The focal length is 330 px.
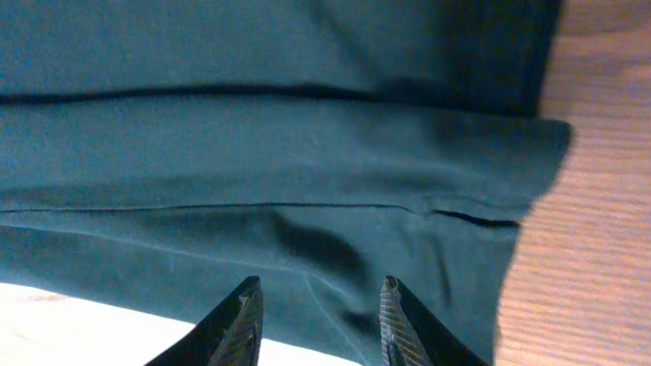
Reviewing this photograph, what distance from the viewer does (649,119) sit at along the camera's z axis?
12.4 centimetres

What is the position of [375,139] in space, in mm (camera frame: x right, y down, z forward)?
(23, -18, 142)

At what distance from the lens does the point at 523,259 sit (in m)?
0.156

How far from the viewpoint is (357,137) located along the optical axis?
0.144 meters

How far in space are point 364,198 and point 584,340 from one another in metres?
0.133

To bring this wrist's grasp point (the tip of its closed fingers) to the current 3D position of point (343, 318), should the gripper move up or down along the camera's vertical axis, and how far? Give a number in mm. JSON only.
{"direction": "down", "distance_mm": 43}

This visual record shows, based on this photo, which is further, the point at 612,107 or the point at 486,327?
the point at 486,327

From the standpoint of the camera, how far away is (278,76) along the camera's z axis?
0.490 ft

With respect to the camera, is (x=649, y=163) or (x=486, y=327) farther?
(x=486, y=327)

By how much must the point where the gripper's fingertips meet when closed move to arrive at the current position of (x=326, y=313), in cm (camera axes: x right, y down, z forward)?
(0.2, 4.1, 9.4)

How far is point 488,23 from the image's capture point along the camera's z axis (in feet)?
0.409

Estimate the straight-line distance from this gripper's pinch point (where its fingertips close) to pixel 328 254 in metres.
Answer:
0.079

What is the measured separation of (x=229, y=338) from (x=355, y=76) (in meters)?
0.113

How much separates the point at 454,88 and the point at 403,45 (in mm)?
27

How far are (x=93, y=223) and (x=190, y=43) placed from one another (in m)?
0.130

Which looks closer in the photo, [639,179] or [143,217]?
[639,179]

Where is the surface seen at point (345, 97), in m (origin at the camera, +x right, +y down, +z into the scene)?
(0.010, -0.037, 0.146)

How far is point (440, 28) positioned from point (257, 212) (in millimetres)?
121

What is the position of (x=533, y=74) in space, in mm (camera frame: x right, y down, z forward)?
(82, -42, 128)

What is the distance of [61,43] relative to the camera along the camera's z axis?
0.552 ft

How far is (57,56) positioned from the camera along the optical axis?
171mm

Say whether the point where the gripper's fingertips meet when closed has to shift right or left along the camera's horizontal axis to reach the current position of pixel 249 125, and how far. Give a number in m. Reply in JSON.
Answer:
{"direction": "left", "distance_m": 0.034}

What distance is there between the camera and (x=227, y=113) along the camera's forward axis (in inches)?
6.12

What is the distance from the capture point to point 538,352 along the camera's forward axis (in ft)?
0.568

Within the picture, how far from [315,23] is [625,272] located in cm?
17.6
